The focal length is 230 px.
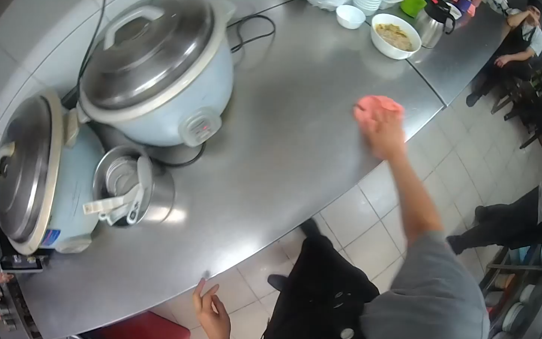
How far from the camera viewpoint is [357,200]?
1413 millimetres

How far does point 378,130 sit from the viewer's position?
545mm

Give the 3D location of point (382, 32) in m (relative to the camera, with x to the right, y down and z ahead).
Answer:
(0.389, -0.466, 0.624)

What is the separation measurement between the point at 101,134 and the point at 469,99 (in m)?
2.666

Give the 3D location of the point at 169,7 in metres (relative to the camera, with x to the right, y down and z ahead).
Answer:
(-0.215, -0.331, 0.355)

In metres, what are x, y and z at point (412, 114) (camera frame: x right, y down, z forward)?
(0.509, -0.189, 0.699)

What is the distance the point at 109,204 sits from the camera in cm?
44.9

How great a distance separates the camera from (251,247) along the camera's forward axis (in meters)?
0.552

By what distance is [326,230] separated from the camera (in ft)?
4.287

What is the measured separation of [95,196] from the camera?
0.456 meters

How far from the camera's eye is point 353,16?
634mm

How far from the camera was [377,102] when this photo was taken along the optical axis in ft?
1.911

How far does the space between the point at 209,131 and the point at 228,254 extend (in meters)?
0.306

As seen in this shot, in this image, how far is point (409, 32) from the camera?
60.1 centimetres

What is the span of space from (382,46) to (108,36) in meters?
0.776
